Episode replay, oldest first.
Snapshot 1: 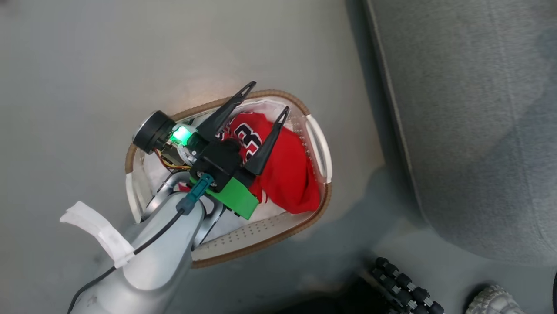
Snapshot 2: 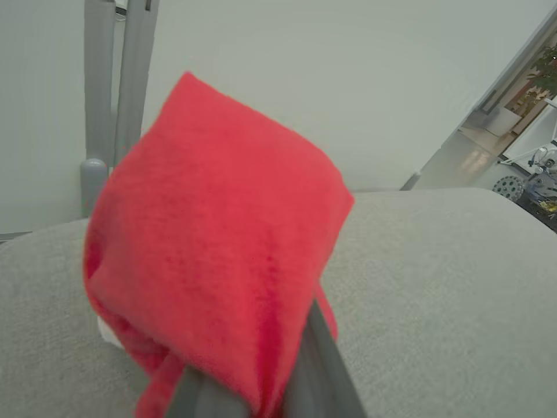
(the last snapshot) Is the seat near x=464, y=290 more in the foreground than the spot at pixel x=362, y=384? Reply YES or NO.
NO
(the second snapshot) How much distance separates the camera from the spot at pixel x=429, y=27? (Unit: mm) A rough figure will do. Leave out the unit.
586
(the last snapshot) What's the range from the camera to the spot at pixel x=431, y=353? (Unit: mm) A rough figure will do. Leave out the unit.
237
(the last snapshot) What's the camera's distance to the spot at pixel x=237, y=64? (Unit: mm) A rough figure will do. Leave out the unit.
449
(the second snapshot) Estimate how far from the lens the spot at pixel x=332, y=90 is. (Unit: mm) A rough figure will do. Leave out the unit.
583
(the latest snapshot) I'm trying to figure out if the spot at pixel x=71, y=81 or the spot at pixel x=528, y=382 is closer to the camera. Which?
spot at pixel x=528, y=382
